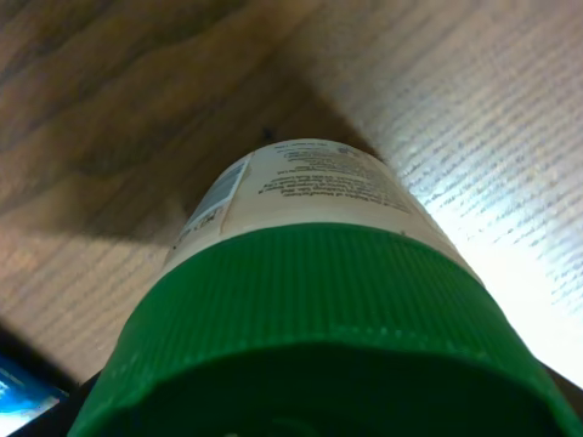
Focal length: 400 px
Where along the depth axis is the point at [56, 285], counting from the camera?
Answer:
roughly 13.2 centimetres
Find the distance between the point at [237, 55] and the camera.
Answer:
roughly 10.5 centimetres
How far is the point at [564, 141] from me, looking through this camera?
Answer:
roughly 11.2 centimetres
